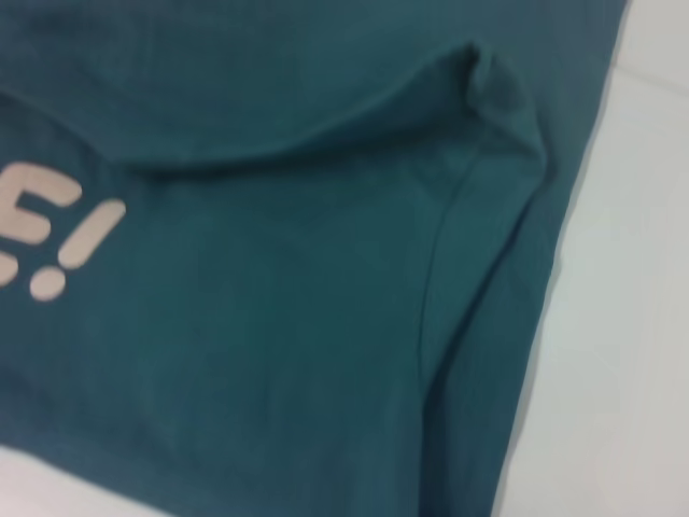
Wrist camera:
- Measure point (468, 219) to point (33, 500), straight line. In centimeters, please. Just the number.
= 19.6
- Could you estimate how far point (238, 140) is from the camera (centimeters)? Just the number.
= 28.9
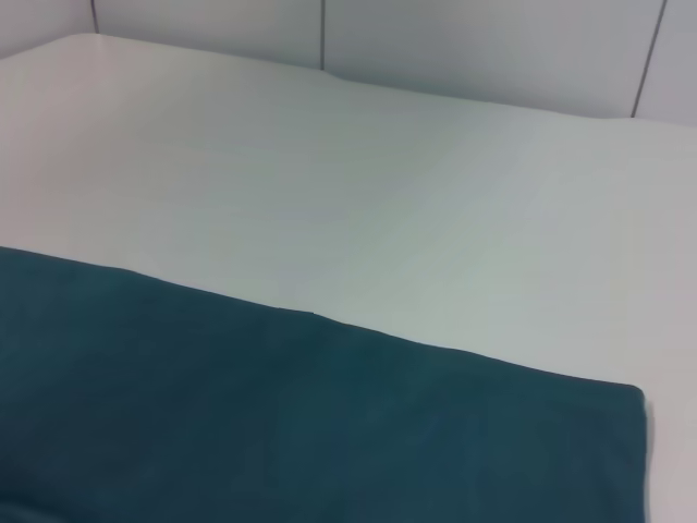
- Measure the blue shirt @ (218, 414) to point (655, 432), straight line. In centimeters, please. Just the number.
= 23.6
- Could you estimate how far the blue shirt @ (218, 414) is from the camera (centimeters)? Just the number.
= 35.5
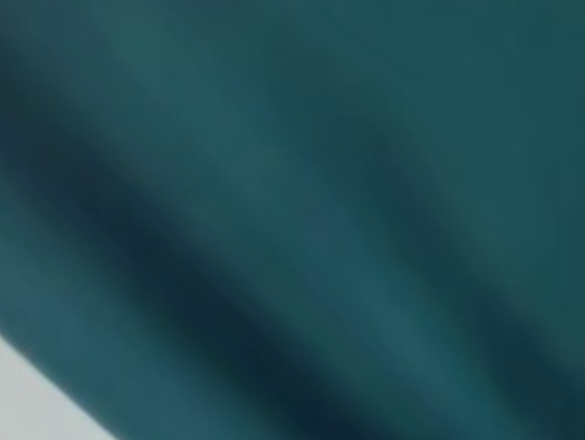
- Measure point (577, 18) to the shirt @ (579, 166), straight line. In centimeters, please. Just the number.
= 2.4
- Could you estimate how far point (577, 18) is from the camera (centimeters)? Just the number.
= 21.7
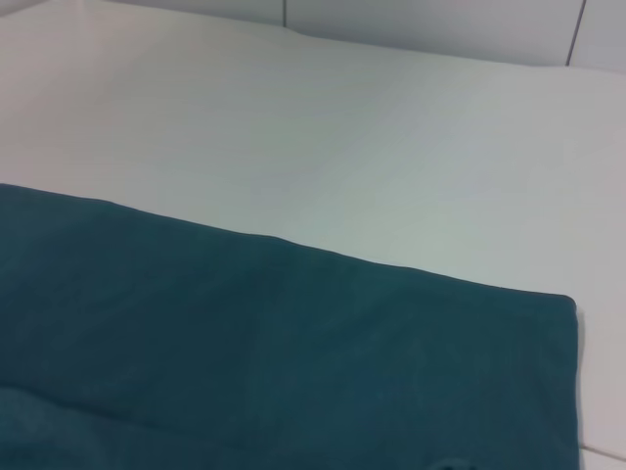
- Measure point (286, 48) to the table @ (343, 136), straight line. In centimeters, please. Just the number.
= 25.3
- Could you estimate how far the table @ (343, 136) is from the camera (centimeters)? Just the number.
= 57.0
